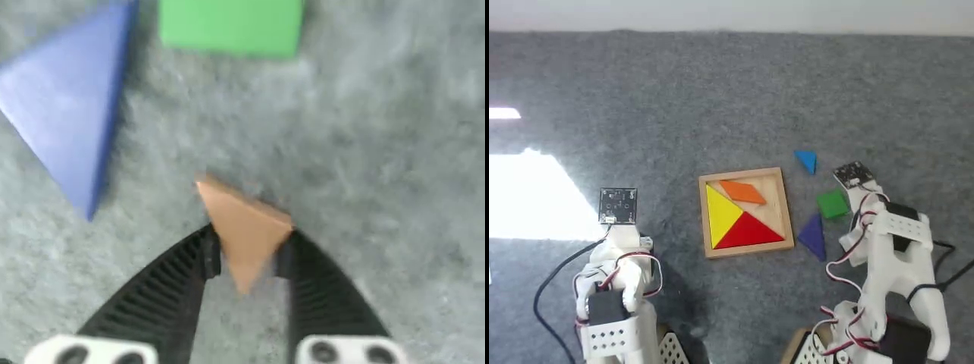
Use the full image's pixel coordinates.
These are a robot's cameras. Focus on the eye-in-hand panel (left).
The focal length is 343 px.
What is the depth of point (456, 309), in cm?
14.0
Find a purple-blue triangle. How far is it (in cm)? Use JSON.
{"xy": [73, 137], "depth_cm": 10.7}
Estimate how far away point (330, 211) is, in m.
0.12
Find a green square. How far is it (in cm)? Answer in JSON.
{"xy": [230, 26], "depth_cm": 9.3}
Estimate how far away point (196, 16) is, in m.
0.09
